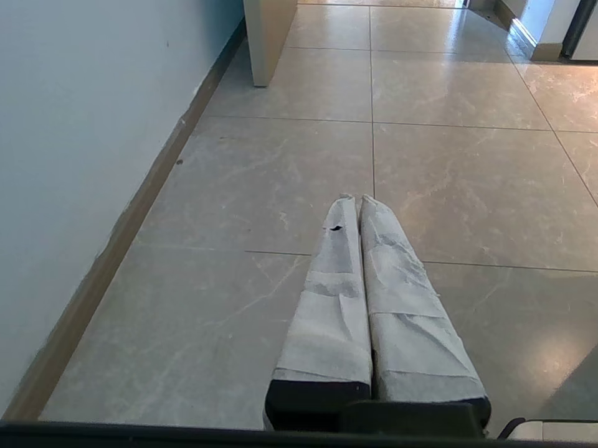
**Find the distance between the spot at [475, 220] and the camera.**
Around 3.5 feet.

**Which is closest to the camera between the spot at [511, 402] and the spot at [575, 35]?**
The spot at [511, 402] is nearer.

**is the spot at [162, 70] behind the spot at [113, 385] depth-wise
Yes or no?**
Yes

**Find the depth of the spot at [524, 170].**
It's roughly 4.0 feet from the lens.

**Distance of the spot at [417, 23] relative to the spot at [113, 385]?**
Around 7.0 feet, point to point.

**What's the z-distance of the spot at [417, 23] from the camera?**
Estimated at 6.9 feet.

